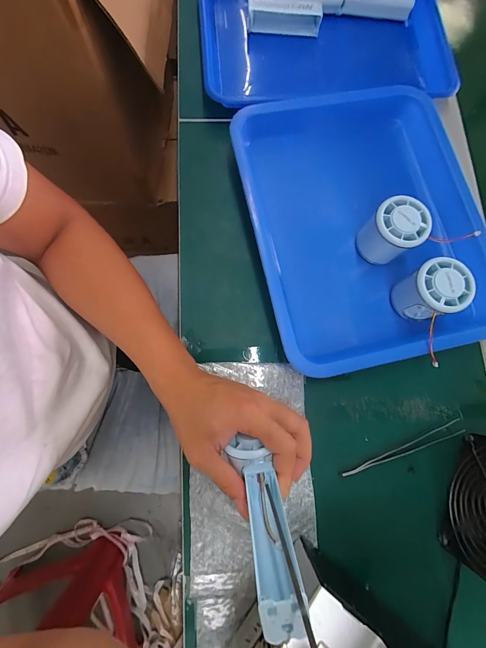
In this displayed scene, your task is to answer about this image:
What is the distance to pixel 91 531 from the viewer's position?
0.895 metres

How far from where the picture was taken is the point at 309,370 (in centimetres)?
29.6

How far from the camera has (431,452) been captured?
1.033 feet

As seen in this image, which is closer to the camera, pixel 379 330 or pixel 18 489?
pixel 18 489

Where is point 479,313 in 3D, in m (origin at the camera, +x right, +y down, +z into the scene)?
(0.265, -0.012, 0.328)

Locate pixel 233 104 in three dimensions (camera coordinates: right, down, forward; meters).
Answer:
(-0.012, -0.273, 0.364)

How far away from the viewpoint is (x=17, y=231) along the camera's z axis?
0.267m

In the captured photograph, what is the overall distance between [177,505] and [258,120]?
1049 millimetres

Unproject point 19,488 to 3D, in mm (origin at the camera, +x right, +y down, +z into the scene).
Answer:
(-187, 138, 246)

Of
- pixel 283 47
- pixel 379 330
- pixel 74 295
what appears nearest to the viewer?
pixel 74 295

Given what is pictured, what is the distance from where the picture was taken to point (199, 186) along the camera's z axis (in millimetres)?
375

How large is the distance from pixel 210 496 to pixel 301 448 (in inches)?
4.23

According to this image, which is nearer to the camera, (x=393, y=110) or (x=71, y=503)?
(x=393, y=110)

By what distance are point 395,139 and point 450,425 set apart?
14.53 inches

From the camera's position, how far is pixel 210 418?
24.7cm

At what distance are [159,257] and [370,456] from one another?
1.528 feet

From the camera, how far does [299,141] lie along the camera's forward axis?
0.388 meters

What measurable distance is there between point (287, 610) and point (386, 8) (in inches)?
26.98

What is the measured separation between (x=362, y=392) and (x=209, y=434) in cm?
18.1

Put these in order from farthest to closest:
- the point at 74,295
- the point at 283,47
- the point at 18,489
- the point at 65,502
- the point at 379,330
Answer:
the point at 65,502 → the point at 283,47 → the point at 379,330 → the point at 74,295 → the point at 18,489

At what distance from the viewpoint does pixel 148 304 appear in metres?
0.307

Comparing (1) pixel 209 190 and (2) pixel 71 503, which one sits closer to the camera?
(1) pixel 209 190

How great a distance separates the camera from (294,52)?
1.448 feet
